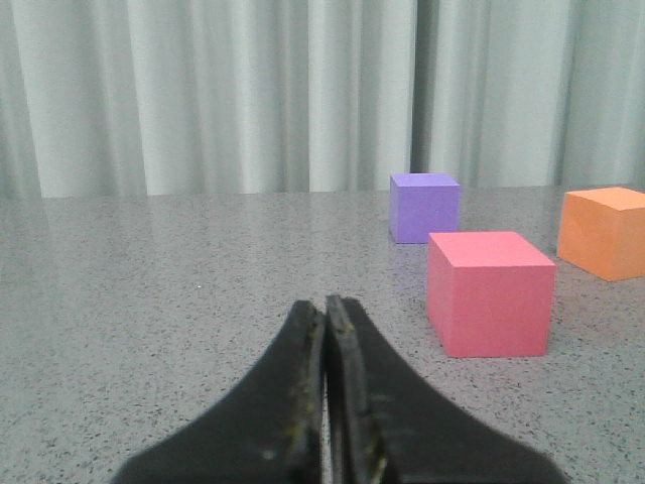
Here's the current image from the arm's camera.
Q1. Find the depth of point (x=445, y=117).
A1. 70.1 cm

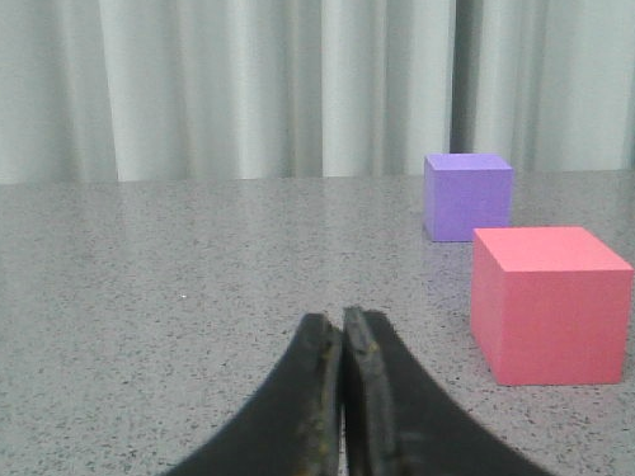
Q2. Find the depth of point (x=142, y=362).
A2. 33.4 cm

